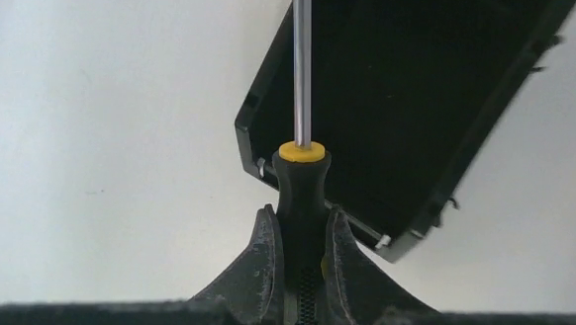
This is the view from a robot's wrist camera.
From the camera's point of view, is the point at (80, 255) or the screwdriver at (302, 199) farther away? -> the point at (80, 255)
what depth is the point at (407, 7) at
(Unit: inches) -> approximately 10.2 inches
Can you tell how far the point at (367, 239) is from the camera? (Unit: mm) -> approximately 258 millimetres
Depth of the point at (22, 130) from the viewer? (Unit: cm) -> approximately 39.5 centimetres
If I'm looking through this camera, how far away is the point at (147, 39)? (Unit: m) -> approximately 0.334 metres
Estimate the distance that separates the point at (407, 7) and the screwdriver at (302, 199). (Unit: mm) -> approximately 187 millimetres
